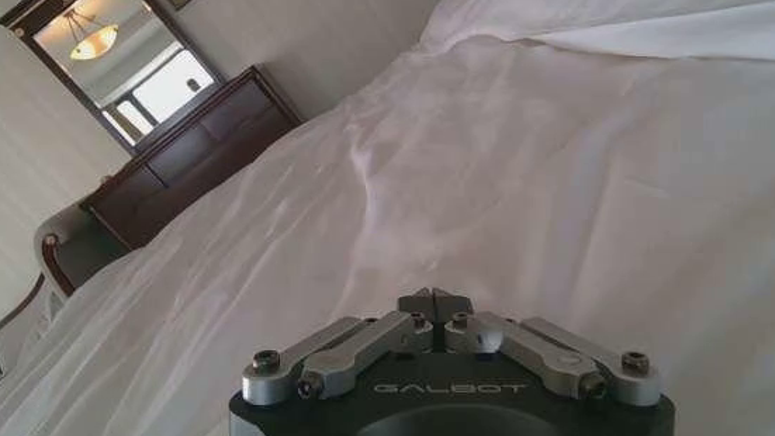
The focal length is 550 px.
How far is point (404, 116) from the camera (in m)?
0.69
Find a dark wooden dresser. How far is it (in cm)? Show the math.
Location: (244, 117)
Edges: (106, 228), (276, 90)
Size in pixels = √((276 − 106)² + (228 − 90)²) = 219 px
Real size ≈ 111.9 cm
Depth = focal length × real size ÷ size in pixels = 550 × 111.9 ÷ 219 = 281.0 cm
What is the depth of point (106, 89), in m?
3.03
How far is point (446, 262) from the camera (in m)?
0.30
